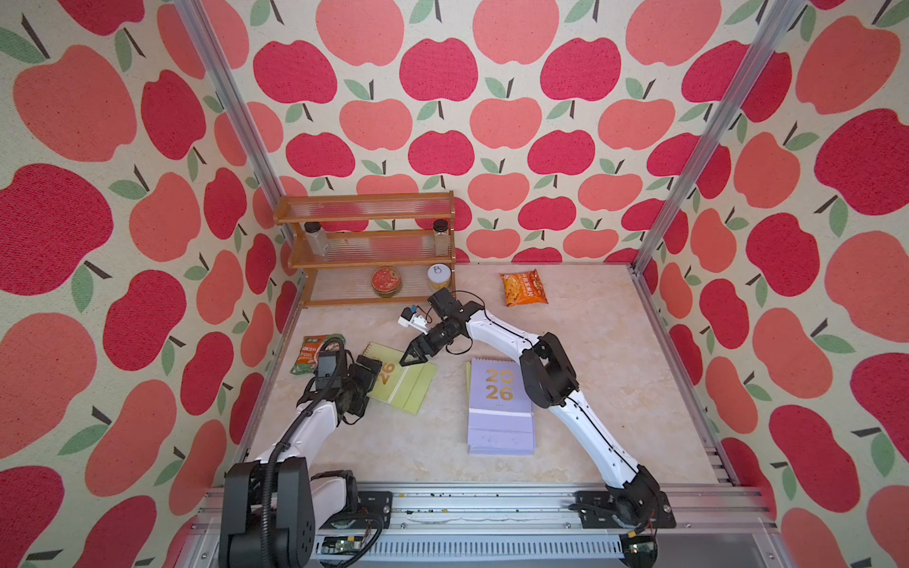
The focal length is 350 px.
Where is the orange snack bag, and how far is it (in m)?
(517, 286), 1.116 m
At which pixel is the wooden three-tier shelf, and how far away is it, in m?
(383, 245), 1.194 m
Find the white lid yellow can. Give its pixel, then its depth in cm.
(439, 273), 111.7 cm
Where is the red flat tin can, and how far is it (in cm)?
(386, 282), 112.0 cm
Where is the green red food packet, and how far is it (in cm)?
(311, 344), 100.2 cm
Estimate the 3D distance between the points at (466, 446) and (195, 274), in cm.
70.5
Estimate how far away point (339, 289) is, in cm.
116.3
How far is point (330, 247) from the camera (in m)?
1.062
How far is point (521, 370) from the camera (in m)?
0.682
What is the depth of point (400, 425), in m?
0.878
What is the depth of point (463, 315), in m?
0.821
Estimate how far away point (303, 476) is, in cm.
43.6
